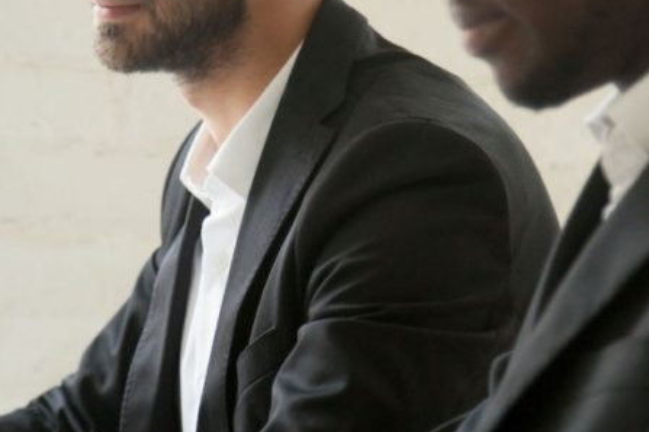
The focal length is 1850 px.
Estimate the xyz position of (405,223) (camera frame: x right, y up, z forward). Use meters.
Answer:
(0.06, -0.01, 1.40)

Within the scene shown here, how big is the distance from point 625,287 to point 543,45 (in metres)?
0.17

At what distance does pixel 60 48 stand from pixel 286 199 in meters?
0.59

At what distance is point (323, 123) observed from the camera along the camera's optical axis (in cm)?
152

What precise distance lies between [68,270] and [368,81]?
577 millimetres

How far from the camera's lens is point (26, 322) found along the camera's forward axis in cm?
199

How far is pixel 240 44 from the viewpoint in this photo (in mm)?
1696

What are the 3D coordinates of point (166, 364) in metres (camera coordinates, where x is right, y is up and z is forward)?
(-0.14, -0.13, 1.63)

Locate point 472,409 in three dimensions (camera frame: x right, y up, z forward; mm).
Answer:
(99, -130, 1253)

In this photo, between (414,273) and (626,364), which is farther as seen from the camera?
(414,273)

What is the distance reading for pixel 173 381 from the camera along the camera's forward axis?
163 centimetres

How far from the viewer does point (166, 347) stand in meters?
1.63

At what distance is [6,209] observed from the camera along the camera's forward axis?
1.97 metres

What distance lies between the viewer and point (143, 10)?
1700mm

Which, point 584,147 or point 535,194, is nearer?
point 535,194

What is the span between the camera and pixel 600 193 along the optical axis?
1002 millimetres

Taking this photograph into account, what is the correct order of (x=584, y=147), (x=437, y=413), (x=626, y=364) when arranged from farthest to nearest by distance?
(x=584, y=147), (x=437, y=413), (x=626, y=364)

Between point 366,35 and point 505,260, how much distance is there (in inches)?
11.9

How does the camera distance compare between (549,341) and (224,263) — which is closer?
(549,341)

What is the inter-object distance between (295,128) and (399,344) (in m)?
0.26

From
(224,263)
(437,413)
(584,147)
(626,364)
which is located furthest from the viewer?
(584,147)

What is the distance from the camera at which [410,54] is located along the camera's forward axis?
5.23 feet

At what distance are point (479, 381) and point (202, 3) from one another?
0.50m
